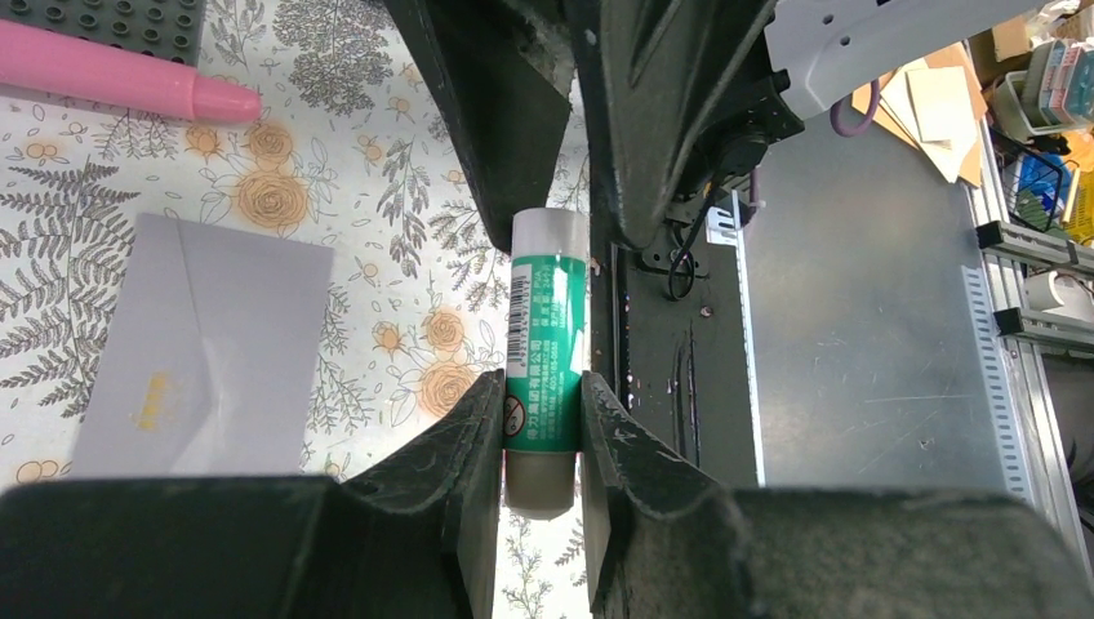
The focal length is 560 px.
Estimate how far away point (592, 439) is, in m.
0.103
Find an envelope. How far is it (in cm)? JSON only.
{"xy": [207, 364], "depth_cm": 32.5}
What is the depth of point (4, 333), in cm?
29.2
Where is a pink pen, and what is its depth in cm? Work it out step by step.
Position in the image: (62, 65)
Edges: (121, 105), (133, 53)
Span in pixels = sqrt((133 - 121)^2 + (105 - 53)^2) = 53 px
Real span ≈ 3.1 cm
Distance from the camera = focal length * real span / span in pixels = 560 * 3.1 / 53 = 32.8 cm
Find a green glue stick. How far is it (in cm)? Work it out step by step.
Position in the image: (545, 361)
Edges: (536, 519), (553, 210)
Span in pixels = sqrt((553 - 536)^2 + (519 - 210)^2) = 309 px
Real span ≈ 7.5 cm
Distance from the camera = focal length * real span / span in pixels = 560 * 7.5 / 309 = 13.6 cm
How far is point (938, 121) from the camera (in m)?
0.685
